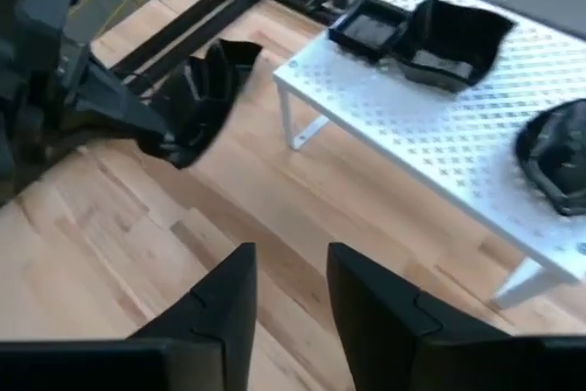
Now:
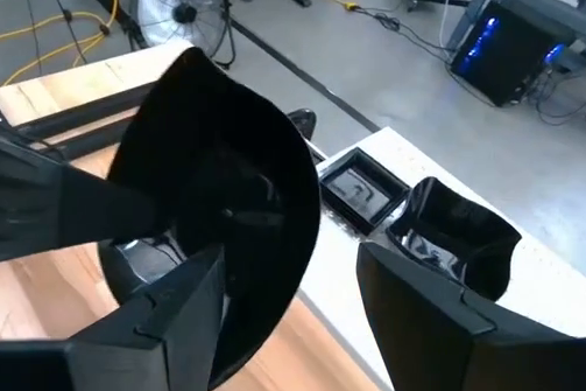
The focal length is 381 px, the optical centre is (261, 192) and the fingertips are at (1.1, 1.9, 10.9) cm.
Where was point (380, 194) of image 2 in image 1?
[386, 26]
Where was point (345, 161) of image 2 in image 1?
[355, 10]
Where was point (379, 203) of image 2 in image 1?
[386, 33]
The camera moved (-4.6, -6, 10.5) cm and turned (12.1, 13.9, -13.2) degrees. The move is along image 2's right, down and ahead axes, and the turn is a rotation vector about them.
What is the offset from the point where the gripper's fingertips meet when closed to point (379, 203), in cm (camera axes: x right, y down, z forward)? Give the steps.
Same point in image 1: (386, 33)
Lens distortion: small
With the camera's turn undone = (386, 33) rotated by (-12.1, -13.9, 13.2) degrees = (306, 145)
Disparity in x = 306 - 379 = -73 px
Pixels from centre = 306 - 261 = 45 px
Depth = (focal length * move right - pixels from centre * move ahead) / disparity = (381 * (-4.6) - 45 * 10.5) / (-73) = (-1752.6 - 472.5) / (-73) = -2225.1 / (-73) = 30.5 cm
Right of the camera = (x - centre x) * depth / focal length = (379 - 261) * 30.5 / 381 = 9.4 cm
Down from the camera = (y - centre y) * depth / focal length = (203 - 192) * 30.5 / 381 = 0.9 cm
Offset = (right, down, depth) - fingertips = (9.4, 0.9, 30.5) - (1.1, 1.9, 10.9) = (8.3, -1.0, 19.6) cm
Between the fingers? no
